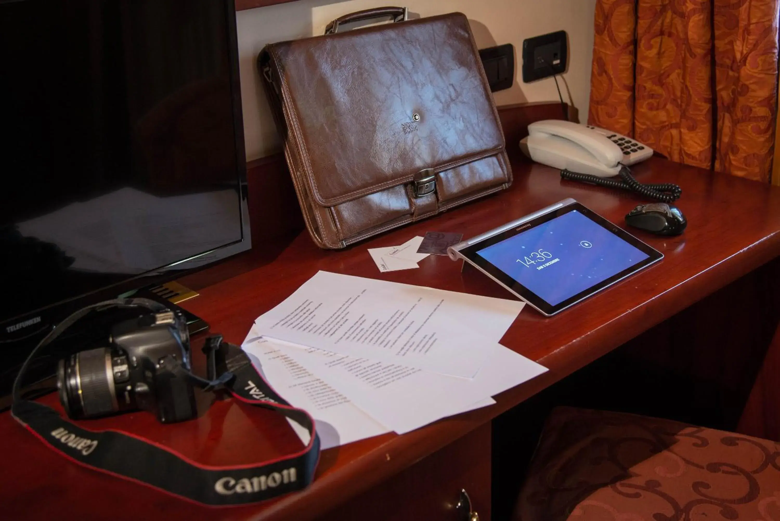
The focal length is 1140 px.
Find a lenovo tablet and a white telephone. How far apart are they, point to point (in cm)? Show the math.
Lenovo tablet: at (557, 255), depth ~ 141.3 cm
White telephone: at (581, 147), depth ~ 169.4 cm
Gap across the image ~ 17.8 cm
Depth gap = 169.4 - 141.3 = 28.1 cm
Straight-line distance = sqrt(gap across the image**2 + depth gap**2) = sqrt(17.8**2 + 28.1**2) = 33.3 cm
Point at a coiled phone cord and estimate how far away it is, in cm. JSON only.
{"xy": [628, 185], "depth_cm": 161.5}
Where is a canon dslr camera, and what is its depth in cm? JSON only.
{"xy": [133, 371], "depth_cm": 116.3}
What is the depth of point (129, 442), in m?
1.128
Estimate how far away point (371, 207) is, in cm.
149.1
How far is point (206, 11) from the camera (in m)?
1.290
